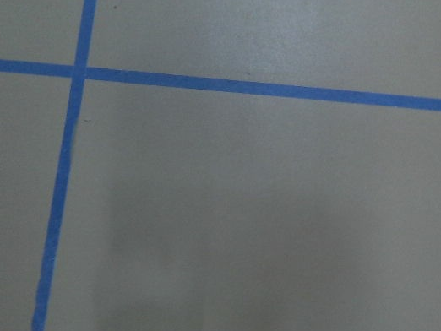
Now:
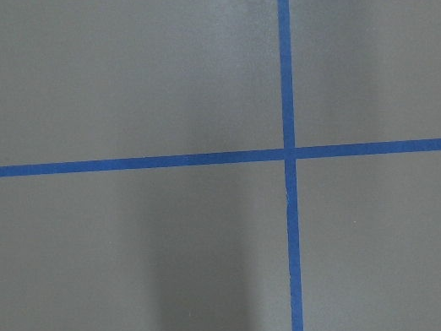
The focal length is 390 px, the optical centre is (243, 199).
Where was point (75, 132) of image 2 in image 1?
[334, 58]
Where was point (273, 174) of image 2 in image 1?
out of view
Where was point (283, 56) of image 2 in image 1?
out of view
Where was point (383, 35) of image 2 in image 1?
out of view
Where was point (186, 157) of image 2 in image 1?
out of view
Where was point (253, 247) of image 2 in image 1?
out of view
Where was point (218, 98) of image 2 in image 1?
out of view
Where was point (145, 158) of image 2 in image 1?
[413, 99]
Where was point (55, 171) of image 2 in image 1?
[304, 98]
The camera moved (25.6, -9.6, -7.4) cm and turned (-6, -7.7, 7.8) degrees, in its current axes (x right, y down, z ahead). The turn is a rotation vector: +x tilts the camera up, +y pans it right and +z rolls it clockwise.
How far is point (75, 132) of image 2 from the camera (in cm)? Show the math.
Match in image 1: (334, 58)
Lens distortion: small
Without the rotation = (334, 58) rotated by (6, 7.7, -7.8) degrees = (372, -13)
Parallax in x = 372 - 75 = 297 px
Pixels from centre = 372 - 243 = 129 px
Depth = (focal length × move right - pixels from centre × move ahead) / parallax = (390 × 25.6 - 129 × (-7.4)) / 297 = (9984 - (-954.6)) / 297 = 10938.6 / 297 = 36.8 cm
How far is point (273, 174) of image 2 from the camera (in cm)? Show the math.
Match in image 1: out of view, so can't triangulate
Depth ≈ 34.9 cm
